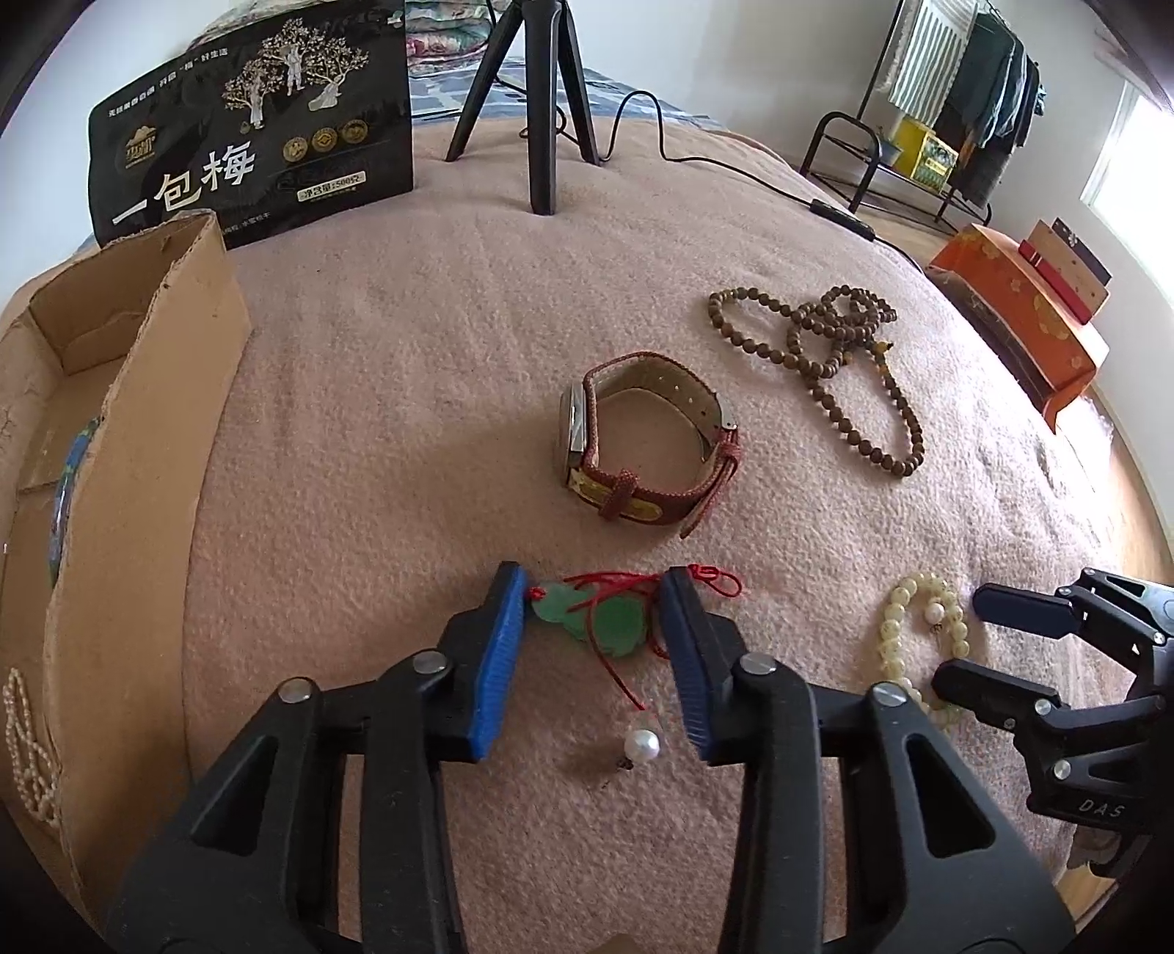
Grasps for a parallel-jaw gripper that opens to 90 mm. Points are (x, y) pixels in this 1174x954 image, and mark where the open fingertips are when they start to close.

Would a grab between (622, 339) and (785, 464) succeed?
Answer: No

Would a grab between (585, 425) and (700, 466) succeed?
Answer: No

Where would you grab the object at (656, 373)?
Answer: [[531, 399], [755, 493]]

